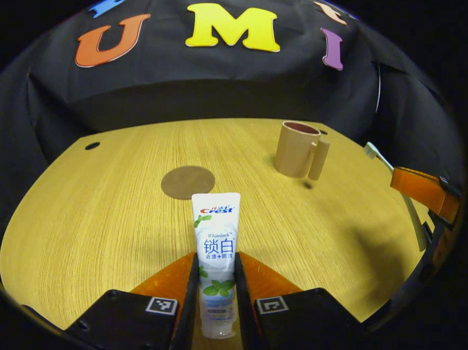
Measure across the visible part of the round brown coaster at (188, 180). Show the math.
Real size ≈ 10.0 cm
Edge pixels: (161, 182), (214, 182)
Size in the image = 214 − 161 = 53 px
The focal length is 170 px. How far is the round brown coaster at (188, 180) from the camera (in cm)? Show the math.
Distance = focal length × real size ÷ size in the image = 170 × 10.0 ÷ 53 = 32.1 cm
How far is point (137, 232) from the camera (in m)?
0.219
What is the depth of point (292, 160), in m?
0.301
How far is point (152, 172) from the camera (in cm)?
33.0
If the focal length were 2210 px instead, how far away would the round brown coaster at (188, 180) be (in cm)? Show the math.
Distance = focal length × real size ÷ size in the image = 2210 × 10.0 ÷ 53 = 417.0 cm
